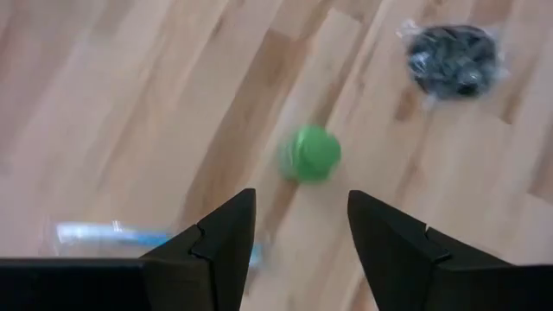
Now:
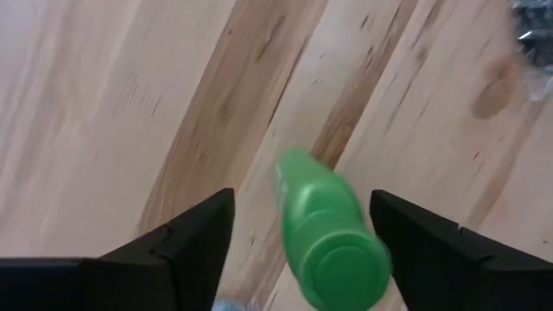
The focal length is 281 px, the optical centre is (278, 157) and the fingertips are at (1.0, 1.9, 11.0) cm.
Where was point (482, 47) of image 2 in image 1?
[394, 82]
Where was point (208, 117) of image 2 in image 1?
[238, 120]
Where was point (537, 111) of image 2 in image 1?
[430, 117]
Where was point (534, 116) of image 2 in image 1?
[430, 120]
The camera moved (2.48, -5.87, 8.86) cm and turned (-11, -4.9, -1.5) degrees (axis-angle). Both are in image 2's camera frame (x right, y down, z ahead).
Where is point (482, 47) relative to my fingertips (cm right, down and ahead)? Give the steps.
Same point in image 1: (394, 82)
Lens distortion: small
With the camera's turn undone = (394, 82) rotated by (11, 4.9, 1.5) degrees = (436, 19)
Shift in x = 436 - 482 = -46 px
Pixels from centre = 436 - 278 = 158 px
Depth = (focal length * move right - pixels from centre * move ahead) / shift = (281 * 2.48 - 158 * 8.86) / (-46) = (696.88 - 1399.88) / (-46) = -703 / (-46) = 15.3 cm
Right of the camera ≈ 11.3 cm
Down from the camera ≈ -6.1 cm
From the fingertips = (right, down, depth) - fingertips = (11.3, -6.1, 15.3) - (1.0, 1.9, 11.0) = (10.3, -8.0, 4.3) cm
If I closed now, would that point be between the fingertips? no
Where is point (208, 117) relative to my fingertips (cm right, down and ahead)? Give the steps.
Same point in image 1: (238, 120)
Lens distortion: small
With the camera's turn undone = (238, 120) rotated by (11, 4.9, 1.5) degrees = (263, 63)
Shift in x = 263 - 208 = 55 px
Pixels from centre = 263 - 278 = -15 px
Depth = (focal length * move right - pixels from centre * move ahead) / shift = (281 * 2.48 - (-15) * 8.86) / 55 = (696.88 - (-132.9)) / 55 = 829.78 / 55 = 15.1 cm
Right of the camera = (x - centre x) * depth / focal length = (208 - 278) * 15.1 / 281 = -3.8 cm
Down from the camera = (y - centre y) * depth / focal length = (117 - 157) * 15.1 / 281 = -2.1 cm
From the fingertips = (right, down, depth) - fingertips = (-3.8, -2.1, 15.1) - (1.0, 1.9, 11.0) = (-4.8, -4.0, 4.1) cm
If I closed now, would that point be between the fingertips? no
